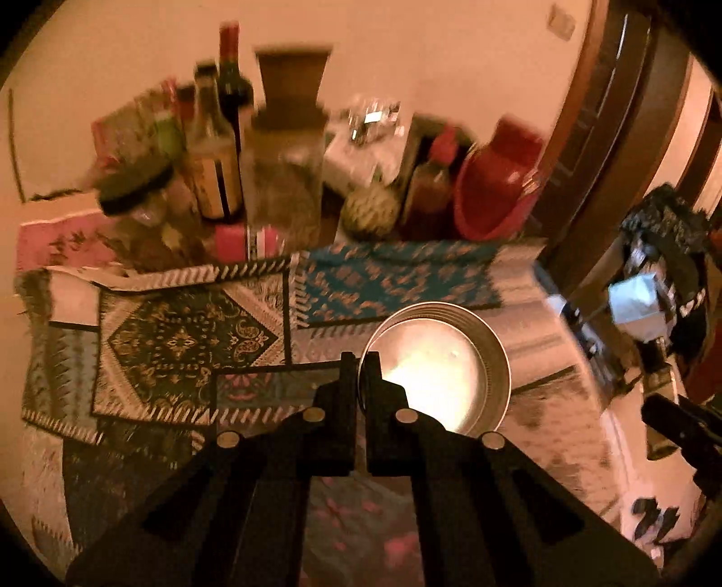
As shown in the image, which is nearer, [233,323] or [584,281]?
[233,323]

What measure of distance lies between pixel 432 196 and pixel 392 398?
28.9cm

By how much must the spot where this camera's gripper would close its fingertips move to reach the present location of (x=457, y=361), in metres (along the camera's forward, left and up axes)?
(0.009, -0.052, -0.002)

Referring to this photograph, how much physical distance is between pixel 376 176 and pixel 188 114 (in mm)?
312

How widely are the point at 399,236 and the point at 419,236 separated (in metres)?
0.03

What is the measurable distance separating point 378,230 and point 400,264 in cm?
4.9

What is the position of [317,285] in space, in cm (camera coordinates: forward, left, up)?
(31.2, 5.0, 0.7)

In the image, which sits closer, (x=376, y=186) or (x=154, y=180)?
(x=154, y=180)

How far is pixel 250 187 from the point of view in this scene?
0.899 ft

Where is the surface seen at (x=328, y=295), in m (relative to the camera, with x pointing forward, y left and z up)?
(0.305, 0.037, -0.005)

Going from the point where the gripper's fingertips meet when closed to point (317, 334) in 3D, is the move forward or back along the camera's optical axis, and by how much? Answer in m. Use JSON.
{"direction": "forward", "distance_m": 0.142}

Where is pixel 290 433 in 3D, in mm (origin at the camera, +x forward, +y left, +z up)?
(74, 21, -43)

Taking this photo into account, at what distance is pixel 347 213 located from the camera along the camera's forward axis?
332 millimetres

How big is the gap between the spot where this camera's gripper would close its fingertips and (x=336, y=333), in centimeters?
14.6

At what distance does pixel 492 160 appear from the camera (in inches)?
10.72

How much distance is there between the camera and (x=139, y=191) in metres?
0.17

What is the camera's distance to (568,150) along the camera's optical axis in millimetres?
1074

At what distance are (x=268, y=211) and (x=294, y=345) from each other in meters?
0.15

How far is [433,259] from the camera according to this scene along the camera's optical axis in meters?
0.33

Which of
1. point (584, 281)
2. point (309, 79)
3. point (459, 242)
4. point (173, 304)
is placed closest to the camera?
point (309, 79)

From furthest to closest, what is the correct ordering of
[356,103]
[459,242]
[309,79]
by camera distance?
[356,103] > [459,242] > [309,79]

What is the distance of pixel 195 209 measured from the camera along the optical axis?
0.29 meters

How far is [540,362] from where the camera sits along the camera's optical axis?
0.27 m

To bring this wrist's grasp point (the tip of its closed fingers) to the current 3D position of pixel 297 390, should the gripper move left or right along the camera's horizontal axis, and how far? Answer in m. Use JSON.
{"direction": "left", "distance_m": 0.057}

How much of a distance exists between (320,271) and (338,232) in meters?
0.06

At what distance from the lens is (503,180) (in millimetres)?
270

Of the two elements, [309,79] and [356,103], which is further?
[356,103]
